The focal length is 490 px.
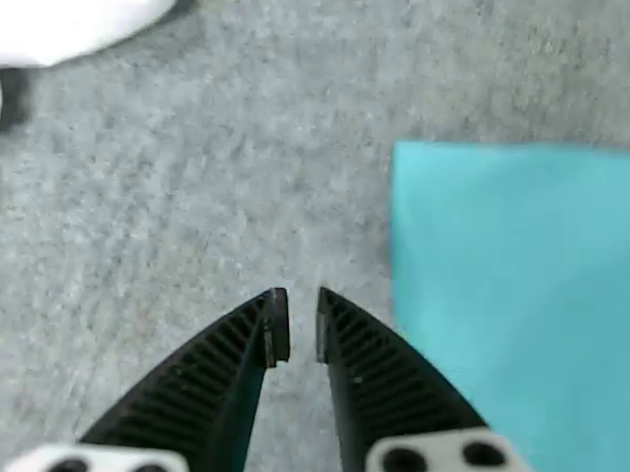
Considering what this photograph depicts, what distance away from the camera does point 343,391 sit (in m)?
0.094

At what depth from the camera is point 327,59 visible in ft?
0.576

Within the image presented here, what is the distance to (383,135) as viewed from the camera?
0.596ft

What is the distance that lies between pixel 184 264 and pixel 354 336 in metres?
0.095

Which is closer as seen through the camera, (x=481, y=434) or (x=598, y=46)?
(x=481, y=434)

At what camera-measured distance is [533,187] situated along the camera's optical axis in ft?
0.617

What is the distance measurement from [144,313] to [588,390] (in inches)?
7.06

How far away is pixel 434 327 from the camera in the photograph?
0.195 meters

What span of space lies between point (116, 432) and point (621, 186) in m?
0.193

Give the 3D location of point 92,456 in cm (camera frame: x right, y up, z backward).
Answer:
(-3.3, -3.2, -7.3)

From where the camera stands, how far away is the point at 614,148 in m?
0.189

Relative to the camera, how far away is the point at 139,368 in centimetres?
19.0

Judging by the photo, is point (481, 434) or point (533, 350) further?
point (533, 350)

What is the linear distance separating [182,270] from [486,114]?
0.418 ft

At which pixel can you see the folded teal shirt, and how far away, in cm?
(526, 295), 19.6 cm

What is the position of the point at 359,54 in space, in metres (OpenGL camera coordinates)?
(0.016, 0.065, -0.176)

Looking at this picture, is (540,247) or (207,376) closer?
(207,376)

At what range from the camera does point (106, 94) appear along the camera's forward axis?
17.2 centimetres
